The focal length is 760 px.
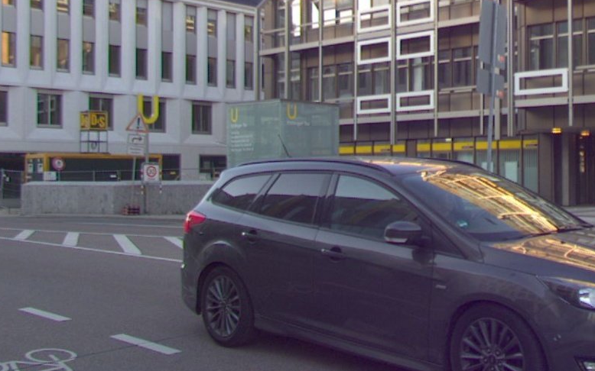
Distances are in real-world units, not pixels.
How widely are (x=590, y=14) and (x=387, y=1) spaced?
12.8 m

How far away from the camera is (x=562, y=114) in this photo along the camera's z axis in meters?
27.4

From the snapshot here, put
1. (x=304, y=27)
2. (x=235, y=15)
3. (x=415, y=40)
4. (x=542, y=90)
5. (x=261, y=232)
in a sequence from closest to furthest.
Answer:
(x=261, y=232) < (x=542, y=90) < (x=415, y=40) < (x=304, y=27) < (x=235, y=15)

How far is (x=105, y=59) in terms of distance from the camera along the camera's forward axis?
1913 inches

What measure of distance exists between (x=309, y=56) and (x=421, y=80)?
24.4 ft

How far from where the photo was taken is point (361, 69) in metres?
40.6

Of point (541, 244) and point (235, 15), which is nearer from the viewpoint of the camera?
point (541, 244)

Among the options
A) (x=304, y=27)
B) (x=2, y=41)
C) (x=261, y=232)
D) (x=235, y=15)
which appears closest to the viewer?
(x=261, y=232)

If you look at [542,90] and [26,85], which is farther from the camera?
[26,85]

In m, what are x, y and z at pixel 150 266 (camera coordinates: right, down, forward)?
(-2.12, 1.15, 11.93)

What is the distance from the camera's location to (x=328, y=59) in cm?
4025

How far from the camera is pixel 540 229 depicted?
4.83 metres

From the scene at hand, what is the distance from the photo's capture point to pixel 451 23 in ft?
108

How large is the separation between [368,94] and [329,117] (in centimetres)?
1655

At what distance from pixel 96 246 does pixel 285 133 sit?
13039 millimetres

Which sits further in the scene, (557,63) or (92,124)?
(92,124)

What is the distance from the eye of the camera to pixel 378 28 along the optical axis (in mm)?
36189

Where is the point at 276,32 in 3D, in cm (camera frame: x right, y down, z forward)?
(-105, -812, 4216)

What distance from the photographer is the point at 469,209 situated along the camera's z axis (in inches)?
241

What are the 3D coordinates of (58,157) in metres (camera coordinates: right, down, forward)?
(-11.47, -1.38, 40.09)

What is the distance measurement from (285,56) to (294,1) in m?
3.01

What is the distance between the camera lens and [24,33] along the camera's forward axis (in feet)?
150

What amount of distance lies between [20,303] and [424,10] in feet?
97.0
